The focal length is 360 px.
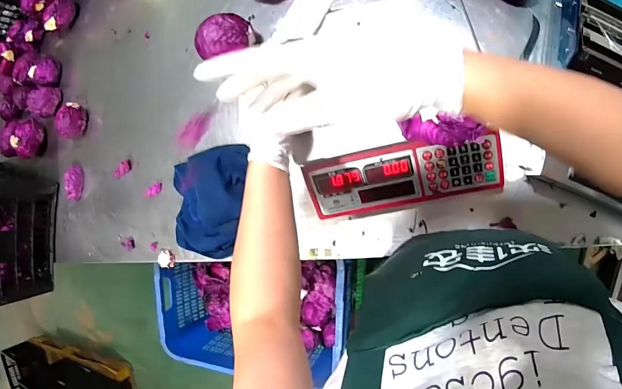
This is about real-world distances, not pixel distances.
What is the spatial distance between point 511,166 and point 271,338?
1.459 ft

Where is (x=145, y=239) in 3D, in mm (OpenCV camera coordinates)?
(-368, 92, 739)

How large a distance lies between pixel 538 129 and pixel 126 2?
0.94 m

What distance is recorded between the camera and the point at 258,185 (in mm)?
424

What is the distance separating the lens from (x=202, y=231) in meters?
0.67

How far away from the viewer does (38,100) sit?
76.5 centimetres

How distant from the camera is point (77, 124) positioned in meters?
0.76

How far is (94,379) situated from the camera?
5.173ft

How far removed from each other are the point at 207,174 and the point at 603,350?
24.94 inches

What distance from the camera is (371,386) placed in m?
0.23

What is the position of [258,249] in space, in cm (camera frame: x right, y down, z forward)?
(-5.8, 6.0, 39.5)

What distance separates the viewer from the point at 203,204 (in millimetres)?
644

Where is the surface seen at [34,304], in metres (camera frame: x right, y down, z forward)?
(-2.065, 0.740, 2.004)

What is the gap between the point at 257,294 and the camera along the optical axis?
371mm

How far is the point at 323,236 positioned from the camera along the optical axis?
61.2 cm

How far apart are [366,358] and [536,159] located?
0.45 m
